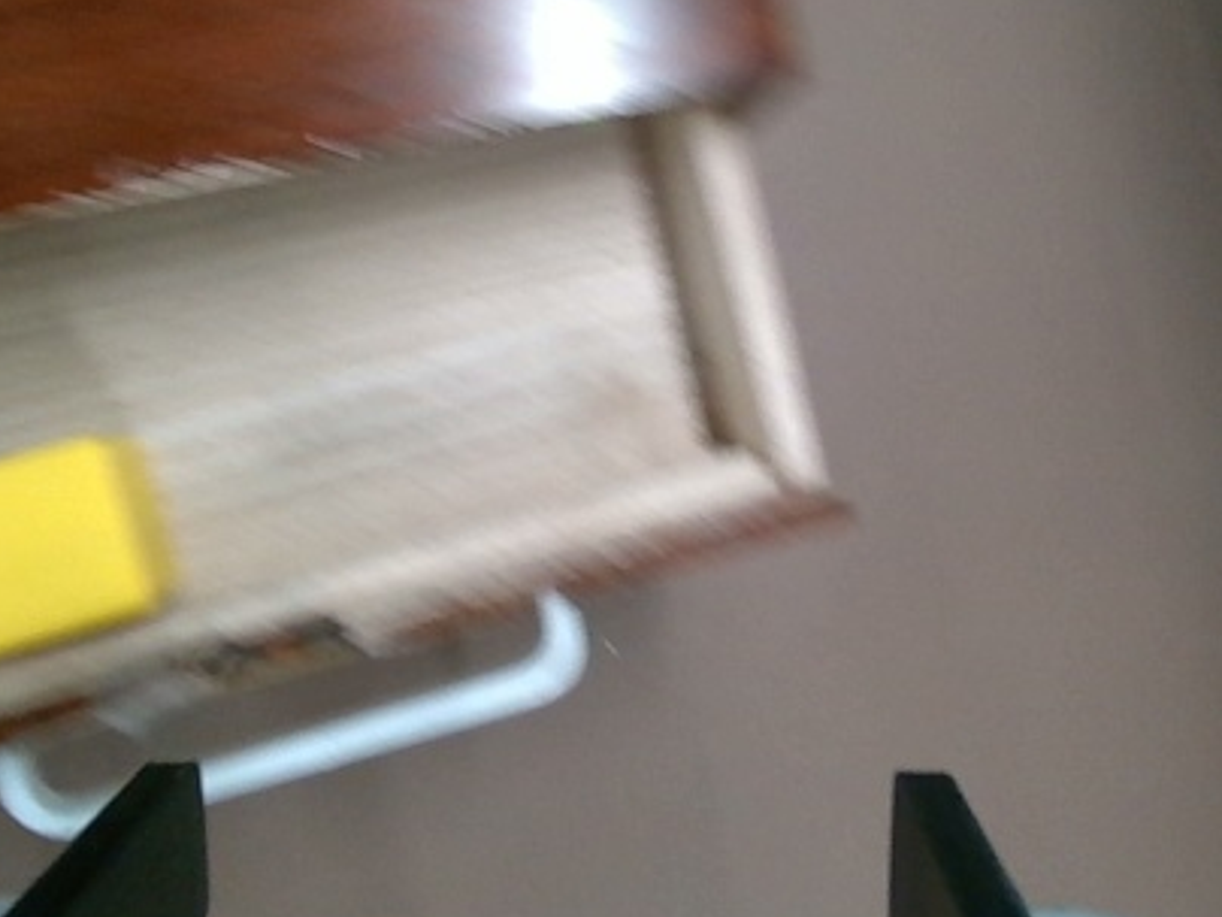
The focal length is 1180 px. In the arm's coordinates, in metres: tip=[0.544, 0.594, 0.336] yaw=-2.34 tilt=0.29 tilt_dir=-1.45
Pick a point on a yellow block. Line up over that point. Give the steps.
Yellow block: at (46, 549)
Spot straight below the gripper: (460, 600)
Offset right in the picture ~ -0.120 m
Offset up in the picture ~ 0.030 m
Picture right, in the arm's axes = (cos(yaw), sin(yaw)) = (cos(-2.34), sin(-2.34)) = (-0.696, -0.718)
Picture up, in the arm's axes = (-sin(yaw), cos(yaw)) = (0.718, -0.696)
Move = offset right * picture right + offset up * picture up = -0.120 * (-0.696, -0.718) + 0.030 * (0.718, -0.696) = (0.105, 0.065) m
Goal = tip + move = (0.544, 0.594) + (0.105, 0.065) = (0.649, 0.659) m
Length of the move = sqrt(0.105**2 + 0.065**2) = 0.123 m
Lined up to begin with (within 0.02 m)? 0.123 >= 0.02, so no
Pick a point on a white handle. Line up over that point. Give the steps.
White handle: at (497, 694)
Spot straight below the gripper: (460, 600)
Offset right in the picture ~ 0.006 m
Offset up in the picture ~ -0.018 m
Picture right, in the arm's axes = (cos(yaw), sin(yaw)) = (cos(-2.34), sin(-2.34)) = (-0.696, -0.718)
Picture up, in the arm's axes = (-sin(yaw), cos(yaw)) = (0.718, -0.696)
Move = offset right * picture right + offset up * picture up = 0.006 * (-0.696, -0.718) + (-0.018) * (0.718, -0.696) = (-0.017, 0.008) m
Goal = tip + move = (0.544, 0.594) + (-0.017, 0.008) = (0.527, 0.602) m
Length of the move = sqrt((-0.017)**2 + 0.008**2) = 0.019 m
Lined up to begin with (within 0.02 m)? 0.019 < 0.02, so yes
